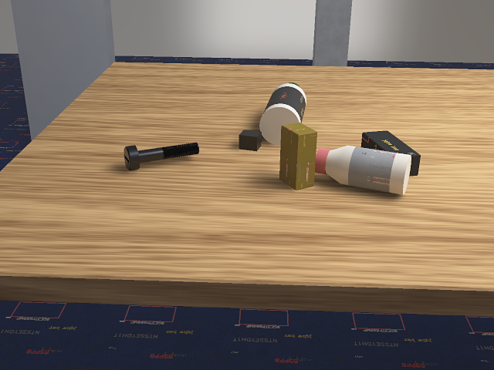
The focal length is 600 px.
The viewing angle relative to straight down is 65 deg.
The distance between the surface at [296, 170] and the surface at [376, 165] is 0.089 meters.
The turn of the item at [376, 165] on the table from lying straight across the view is 23 deg.
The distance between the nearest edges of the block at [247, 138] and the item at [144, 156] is 0.063 meters.
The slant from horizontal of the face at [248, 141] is 90 deg.
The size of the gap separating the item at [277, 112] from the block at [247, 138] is 0.005 meters.
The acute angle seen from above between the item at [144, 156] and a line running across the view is 25 deg.
